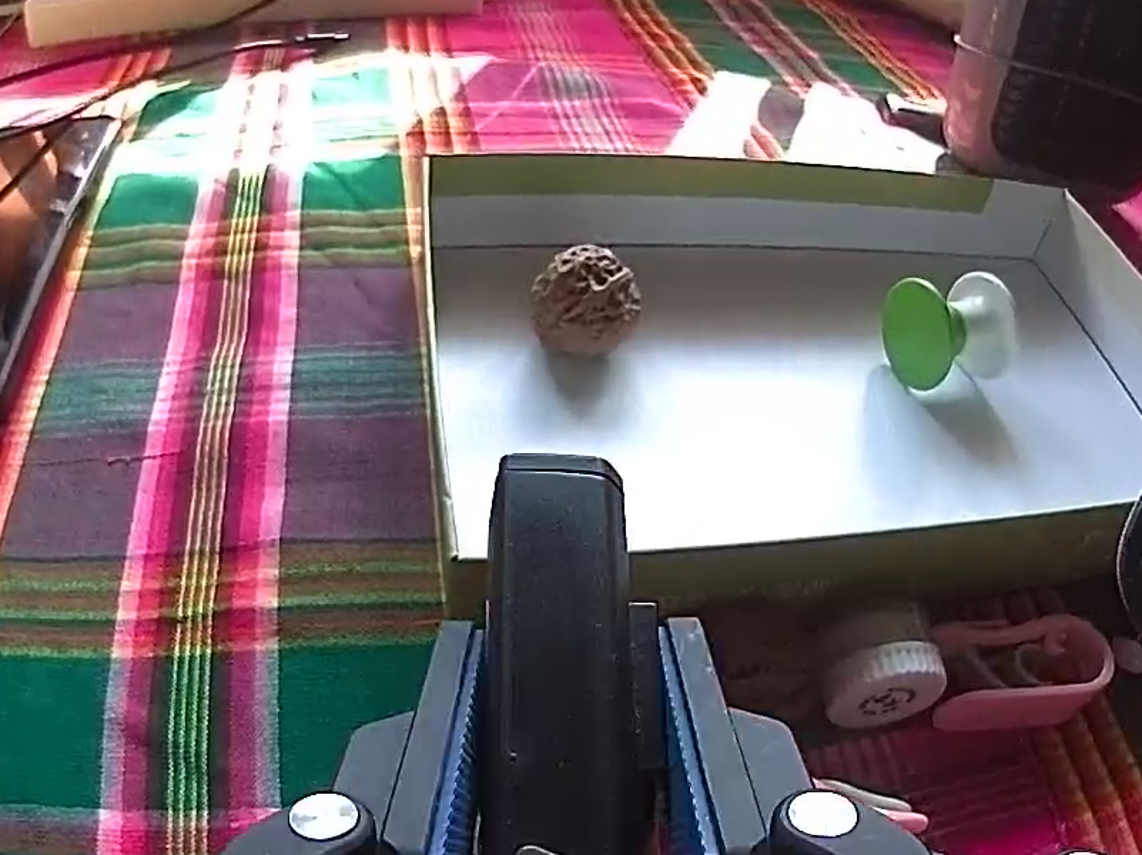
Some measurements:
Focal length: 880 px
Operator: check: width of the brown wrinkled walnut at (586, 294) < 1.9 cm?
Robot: no
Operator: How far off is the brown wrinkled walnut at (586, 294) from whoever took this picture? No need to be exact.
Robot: 23 cm, roughly.
